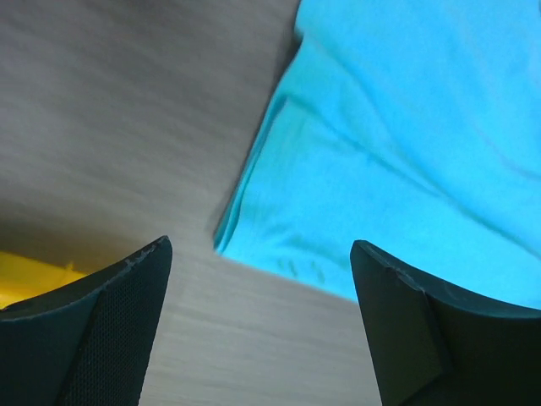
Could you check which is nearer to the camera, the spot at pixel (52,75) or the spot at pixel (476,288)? the spot at pixel (52,75)
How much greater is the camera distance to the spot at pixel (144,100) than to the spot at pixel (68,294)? 13.5 centimeters farther.
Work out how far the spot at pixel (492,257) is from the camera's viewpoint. Somewhere near 33.0 centimeters.
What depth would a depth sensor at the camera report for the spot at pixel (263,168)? It's about 24.8 centimeters away.
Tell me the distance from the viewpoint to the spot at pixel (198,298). It's about 26.9 centimeters away.
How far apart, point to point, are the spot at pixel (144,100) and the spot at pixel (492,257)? Estimated: 34.8 centimeters.
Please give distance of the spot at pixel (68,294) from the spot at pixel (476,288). I get 37.0 centimeters.
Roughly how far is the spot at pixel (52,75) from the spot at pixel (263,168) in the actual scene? approx 14.6 centimeters
